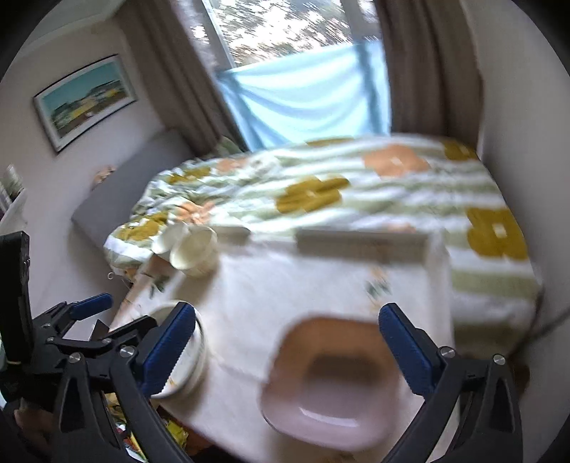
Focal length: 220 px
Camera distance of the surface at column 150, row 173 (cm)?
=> About 122.9 cm from the camera.
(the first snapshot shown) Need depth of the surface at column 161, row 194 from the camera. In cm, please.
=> 110.2 cm from the camera.
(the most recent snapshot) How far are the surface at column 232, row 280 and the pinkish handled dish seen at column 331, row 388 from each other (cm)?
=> Straight line: 26.3 cm.
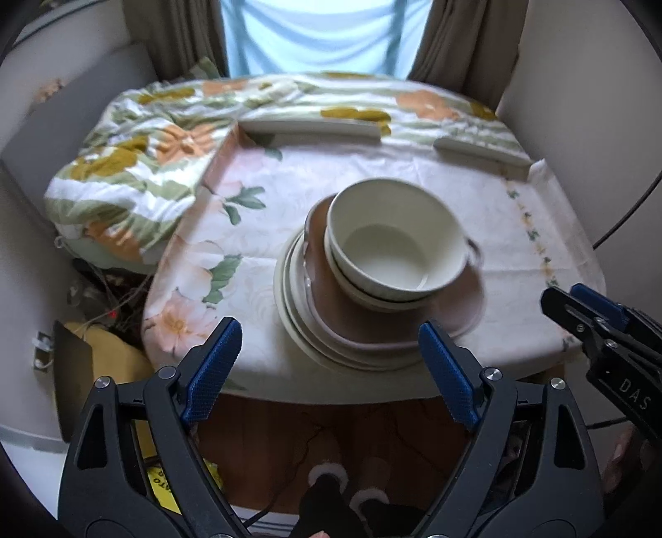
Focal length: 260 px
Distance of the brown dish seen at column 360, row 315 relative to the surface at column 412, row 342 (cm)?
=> The distance is about 4.7 cm.
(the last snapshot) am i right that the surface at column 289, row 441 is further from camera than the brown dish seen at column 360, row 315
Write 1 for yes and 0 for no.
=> 1
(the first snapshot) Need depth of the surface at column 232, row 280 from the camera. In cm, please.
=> Maybe 40.2 cm.
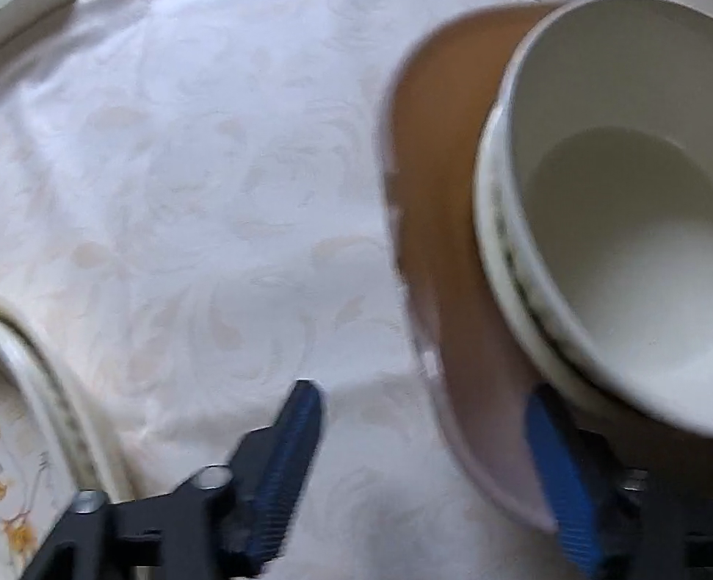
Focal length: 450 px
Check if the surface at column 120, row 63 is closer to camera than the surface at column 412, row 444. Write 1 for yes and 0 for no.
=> 0
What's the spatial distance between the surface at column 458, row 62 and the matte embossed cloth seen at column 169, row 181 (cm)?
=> Just about 14.5 cm.
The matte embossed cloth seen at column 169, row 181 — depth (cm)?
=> I'd estimate 20.0 cm.
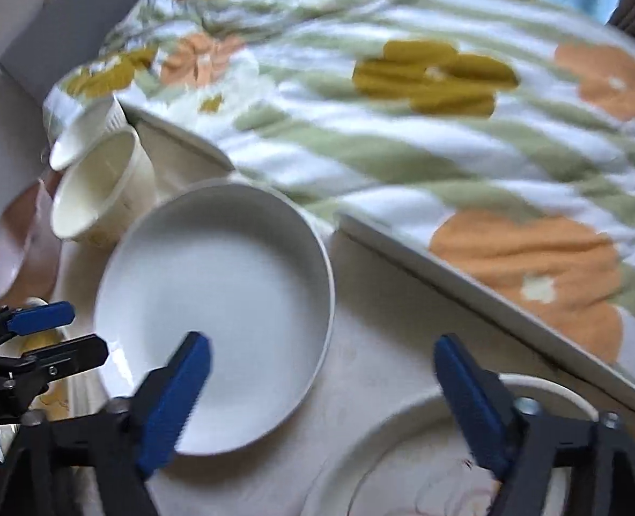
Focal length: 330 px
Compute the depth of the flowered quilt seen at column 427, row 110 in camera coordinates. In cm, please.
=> The camera is 44.9 cm from the flowered quilt seen at column 427, row 110.
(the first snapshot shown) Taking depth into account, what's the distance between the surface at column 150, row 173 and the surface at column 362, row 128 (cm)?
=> About 144.5 cm.
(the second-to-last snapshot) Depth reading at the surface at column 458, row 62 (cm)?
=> It's about 11.9 cm away.
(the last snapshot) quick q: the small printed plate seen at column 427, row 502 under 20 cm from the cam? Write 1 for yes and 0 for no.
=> 1
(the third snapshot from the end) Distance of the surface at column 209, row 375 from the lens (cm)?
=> 7.8 cm or so.
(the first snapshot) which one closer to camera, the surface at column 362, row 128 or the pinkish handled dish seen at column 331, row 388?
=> Pretty sure it's the pinkish handled dish seen at column 331, row 388.
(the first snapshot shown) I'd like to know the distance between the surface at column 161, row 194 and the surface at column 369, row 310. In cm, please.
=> Approximately 123.2 cm.
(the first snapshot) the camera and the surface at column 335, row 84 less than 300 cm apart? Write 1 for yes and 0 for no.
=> 1
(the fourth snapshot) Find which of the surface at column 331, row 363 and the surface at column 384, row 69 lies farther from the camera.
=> Probably the surface at column 384, row 69.
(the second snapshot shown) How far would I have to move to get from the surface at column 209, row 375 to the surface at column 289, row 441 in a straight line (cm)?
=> About 92.4 cm, straight-line.
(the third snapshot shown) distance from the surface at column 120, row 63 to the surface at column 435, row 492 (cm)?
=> It comes to 27.4 cm.
